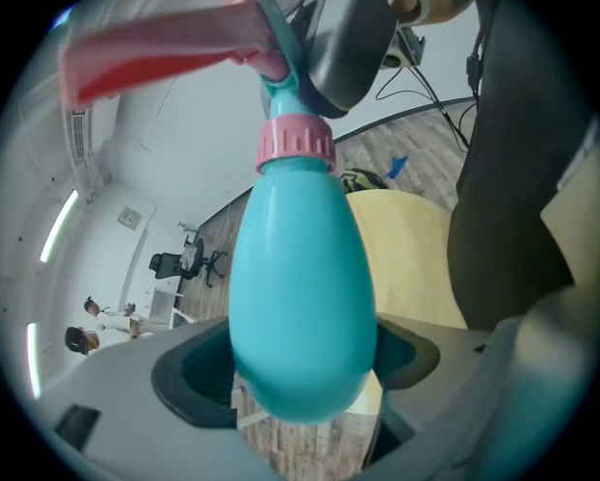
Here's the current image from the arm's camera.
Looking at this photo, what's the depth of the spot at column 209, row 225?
402.5 cm
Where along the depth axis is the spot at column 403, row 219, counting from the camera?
34.8 cm
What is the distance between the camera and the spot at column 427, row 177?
105.0 cm
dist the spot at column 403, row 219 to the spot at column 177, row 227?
559.0 cm
